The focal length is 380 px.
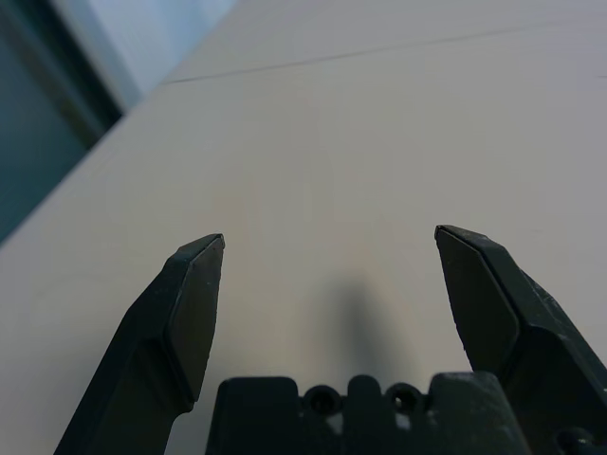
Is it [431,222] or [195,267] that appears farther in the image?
[431,222]

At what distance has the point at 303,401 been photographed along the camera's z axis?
6.0 cm

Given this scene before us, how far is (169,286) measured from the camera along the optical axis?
3.40 inches

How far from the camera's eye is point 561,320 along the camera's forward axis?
0.245 ft

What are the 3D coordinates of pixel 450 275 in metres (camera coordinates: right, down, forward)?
(0.043, 0.013, 0.110)

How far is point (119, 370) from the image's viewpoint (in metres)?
0.07

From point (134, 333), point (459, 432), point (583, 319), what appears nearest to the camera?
point (459, 432)

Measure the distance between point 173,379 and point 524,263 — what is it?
0.467 ft

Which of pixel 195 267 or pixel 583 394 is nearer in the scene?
pixel 583 394

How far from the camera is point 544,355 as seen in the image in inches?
2.90

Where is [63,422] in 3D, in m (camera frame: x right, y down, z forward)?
(-0.093, 0.075, 0.144)

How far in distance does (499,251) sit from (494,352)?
2.5 cm

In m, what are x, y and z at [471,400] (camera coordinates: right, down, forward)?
(0.027, 0.027, 0.059)

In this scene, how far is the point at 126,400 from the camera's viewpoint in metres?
0.07

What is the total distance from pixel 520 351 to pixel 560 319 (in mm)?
10

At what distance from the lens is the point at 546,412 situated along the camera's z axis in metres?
0.07

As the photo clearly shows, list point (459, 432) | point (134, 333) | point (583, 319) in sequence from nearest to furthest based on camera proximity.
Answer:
point (459, 432), point (134, 333), point (583, 319)

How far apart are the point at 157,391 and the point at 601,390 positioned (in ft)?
0.27

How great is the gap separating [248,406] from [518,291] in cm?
6.3

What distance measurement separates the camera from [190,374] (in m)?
0.09

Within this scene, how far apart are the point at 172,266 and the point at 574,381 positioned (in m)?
0.09

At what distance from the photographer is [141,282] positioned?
19.1cm
